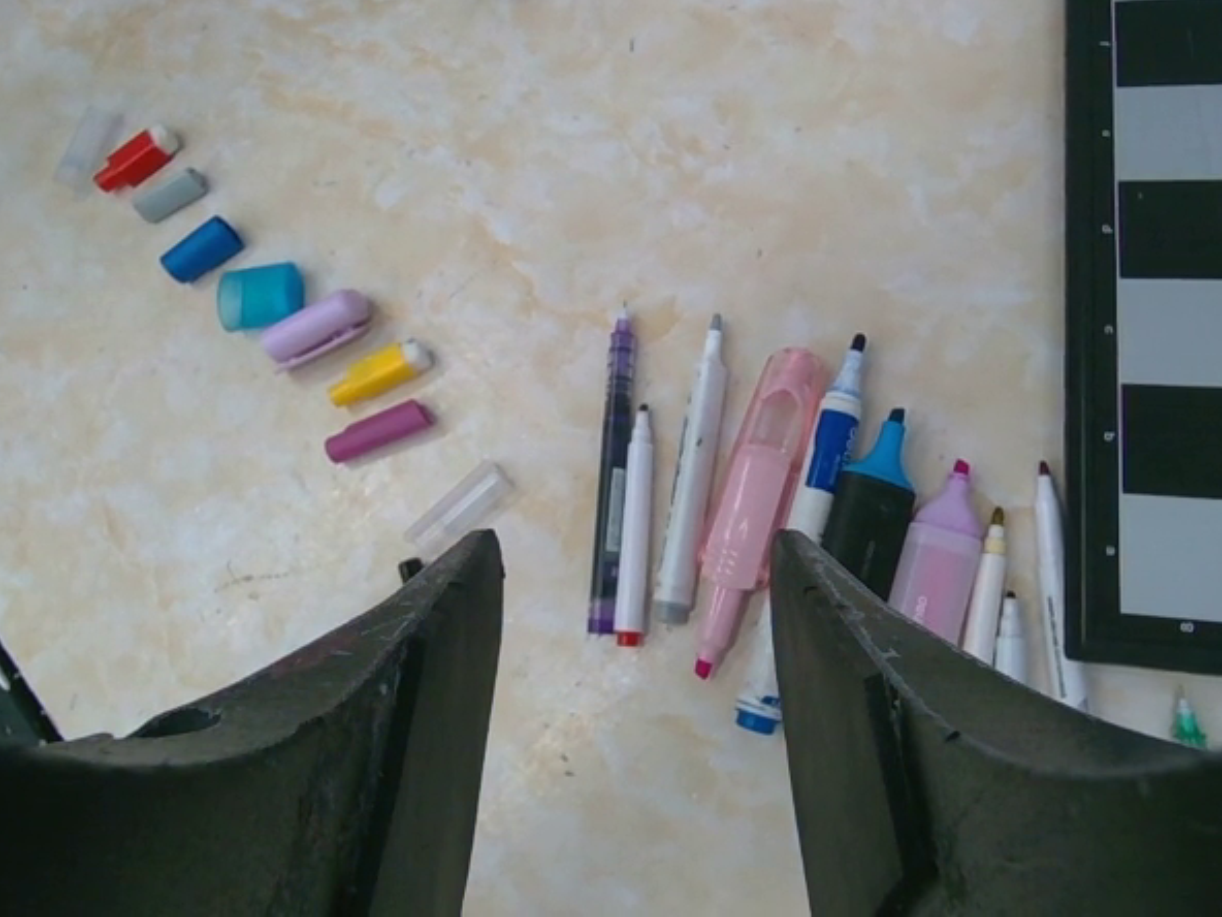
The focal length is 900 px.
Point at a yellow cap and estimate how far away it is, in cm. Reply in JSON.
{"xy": [401, 360], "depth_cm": 34.4}
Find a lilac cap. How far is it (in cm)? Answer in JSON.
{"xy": [329, 323], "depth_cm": 34.8}
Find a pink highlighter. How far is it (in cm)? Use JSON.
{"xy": [773, 440], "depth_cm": 30.9}
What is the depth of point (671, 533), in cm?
30.8
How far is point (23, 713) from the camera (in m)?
0.351
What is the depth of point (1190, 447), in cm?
27.2
